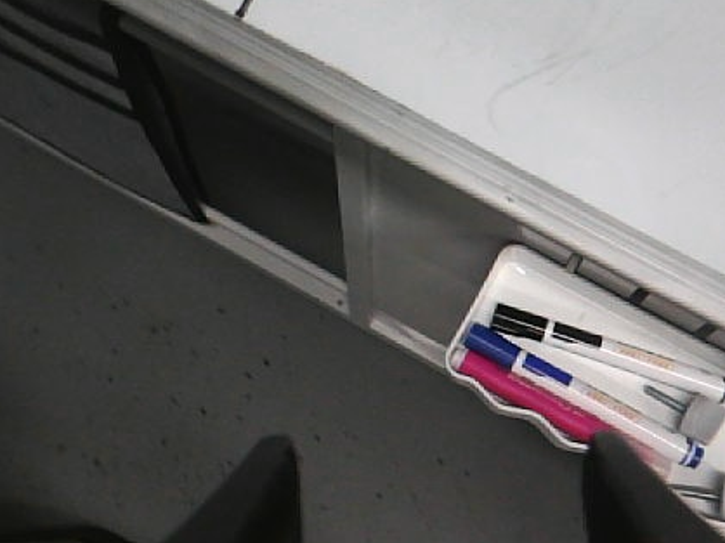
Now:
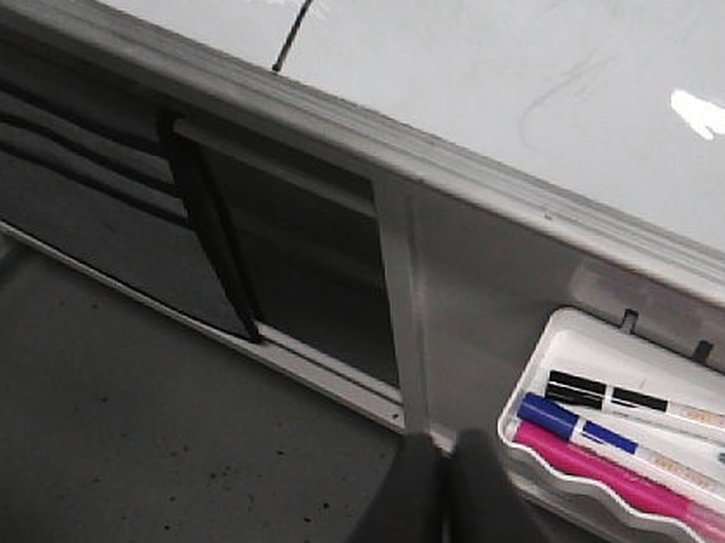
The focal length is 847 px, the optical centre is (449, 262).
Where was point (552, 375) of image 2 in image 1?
[498, 308]
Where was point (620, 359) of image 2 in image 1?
[562, 293]
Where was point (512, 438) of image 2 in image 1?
[458, 368]
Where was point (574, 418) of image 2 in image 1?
[517, 350]
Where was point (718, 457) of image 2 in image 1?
[644, 388]
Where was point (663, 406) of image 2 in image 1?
[598, 342]
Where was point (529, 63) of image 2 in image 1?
[504, 45]
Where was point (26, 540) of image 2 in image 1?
out of view
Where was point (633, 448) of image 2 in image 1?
[569, 380]
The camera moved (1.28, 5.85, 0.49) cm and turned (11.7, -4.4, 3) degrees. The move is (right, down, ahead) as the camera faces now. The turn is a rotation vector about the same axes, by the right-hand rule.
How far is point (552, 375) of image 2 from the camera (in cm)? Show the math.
In image 1: (498, 308)
Lens distortion: small
Corrected for the turn = (498, 308) rotated by (-11.7, 4.4, -3) degrees = (574, 482)
Shift in y = 482 − 375 = 107 px
Pixels from centre = 482 − 262 = 220 px
Depth = (focal length × move down − pixels from centre × move ahead) / shift = (847 × 5.85 − 220 × 0.49) / 107 = (4954.95 − 107.8) / 107 = 4847.15 / 107 = 45.3 cm
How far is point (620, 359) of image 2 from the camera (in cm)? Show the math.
In image 1: (562, 293)
Lens distortion: small
Corrected for the turn = (562, 293) rotated by (-11.7, 4.4, -3) degrees = (640, 464)
Shift in y = 464 − 359 = 105 px
Pixels from centre = 464 − 262 = 202 px
Depth = (focal length × move down − pixels from centre × move ahead) / shift = (847 × 5.85 − 202 × 0.49) / 105 = (4954.95 − 98.98) / 105 = 4855.97 / 105 = 46.2 cm
